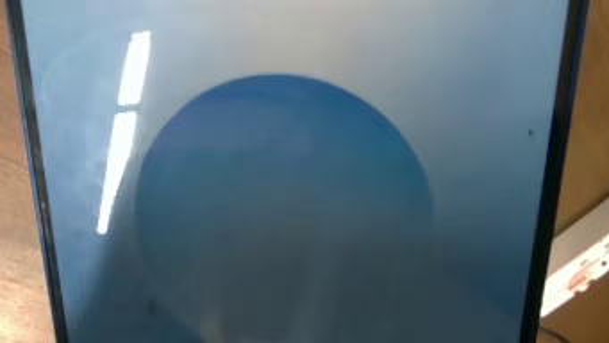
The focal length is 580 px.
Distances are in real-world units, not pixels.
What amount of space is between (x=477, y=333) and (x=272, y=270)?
0.032 meters

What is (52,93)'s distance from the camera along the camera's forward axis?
8.1 centimetres

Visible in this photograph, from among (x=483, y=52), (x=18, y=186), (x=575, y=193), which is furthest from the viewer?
(x=575, y=193)

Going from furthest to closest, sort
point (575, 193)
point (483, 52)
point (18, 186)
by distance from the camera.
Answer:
point (575, 193) > point (18, 186) > point (483, 52)

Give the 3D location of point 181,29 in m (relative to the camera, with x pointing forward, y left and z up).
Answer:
(0.077, 0.016, 0.018)

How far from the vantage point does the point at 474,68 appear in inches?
2.87

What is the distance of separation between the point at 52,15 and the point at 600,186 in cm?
42.8

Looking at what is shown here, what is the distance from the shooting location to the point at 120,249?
0.085 metres

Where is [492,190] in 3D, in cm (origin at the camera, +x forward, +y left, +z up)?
(7.7, -2.5, -0.3)

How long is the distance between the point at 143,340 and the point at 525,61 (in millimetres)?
68

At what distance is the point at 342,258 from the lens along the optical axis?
82 mm

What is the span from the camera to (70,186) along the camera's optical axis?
0.273 ft

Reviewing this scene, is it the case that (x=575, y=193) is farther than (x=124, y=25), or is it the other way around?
(x=575, y=193)

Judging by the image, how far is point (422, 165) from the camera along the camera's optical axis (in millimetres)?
77

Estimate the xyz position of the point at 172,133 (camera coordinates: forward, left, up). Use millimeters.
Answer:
(79, 18, 5)

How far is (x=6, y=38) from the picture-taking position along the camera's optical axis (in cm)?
22.5

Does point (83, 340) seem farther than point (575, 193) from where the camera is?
No

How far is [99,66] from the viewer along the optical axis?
79mm

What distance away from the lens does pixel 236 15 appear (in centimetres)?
7.5

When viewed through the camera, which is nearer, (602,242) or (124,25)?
(124,25)

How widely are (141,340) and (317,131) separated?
43 mm
